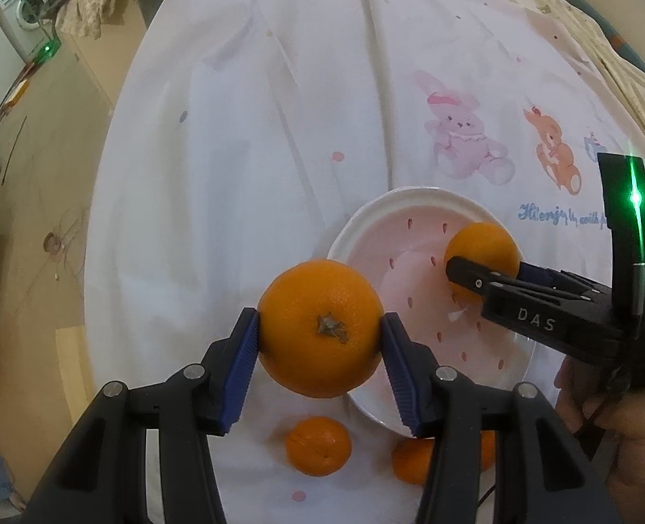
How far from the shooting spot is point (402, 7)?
0.994 ft

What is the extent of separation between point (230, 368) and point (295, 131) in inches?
8.30

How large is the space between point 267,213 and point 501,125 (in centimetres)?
30.1

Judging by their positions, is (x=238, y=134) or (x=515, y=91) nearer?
(x=238, y=134)

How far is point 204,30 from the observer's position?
0.207 meters

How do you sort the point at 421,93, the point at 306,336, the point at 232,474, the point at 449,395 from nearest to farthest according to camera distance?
the point at 449,395, the point at 306,336, the point at 232,474, the point at 421,93

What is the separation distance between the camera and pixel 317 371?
104mm

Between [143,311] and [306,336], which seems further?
[143,311]

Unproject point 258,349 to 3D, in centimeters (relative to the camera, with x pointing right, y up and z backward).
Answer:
(-2.6, -3.6, -11.3)

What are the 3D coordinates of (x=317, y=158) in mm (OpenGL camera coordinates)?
(-4, 86, -229)

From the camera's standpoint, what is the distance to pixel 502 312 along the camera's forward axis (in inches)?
5.02

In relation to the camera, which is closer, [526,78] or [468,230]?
[468,230]

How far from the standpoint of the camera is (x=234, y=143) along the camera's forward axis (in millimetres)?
210

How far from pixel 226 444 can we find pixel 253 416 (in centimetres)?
3.0

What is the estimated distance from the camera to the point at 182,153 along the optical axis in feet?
0.618

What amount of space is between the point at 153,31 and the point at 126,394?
0.331m

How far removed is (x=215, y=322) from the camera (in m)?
0.173

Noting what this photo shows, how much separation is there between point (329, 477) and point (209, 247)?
0.186 meters

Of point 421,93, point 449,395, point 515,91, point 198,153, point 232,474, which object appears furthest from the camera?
point 515,91

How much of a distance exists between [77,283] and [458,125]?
983 millimetres

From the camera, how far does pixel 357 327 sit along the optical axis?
0.354 ft

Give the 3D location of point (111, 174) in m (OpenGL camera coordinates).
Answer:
(-0.191, 0.076, -0.200)

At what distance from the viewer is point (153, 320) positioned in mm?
165
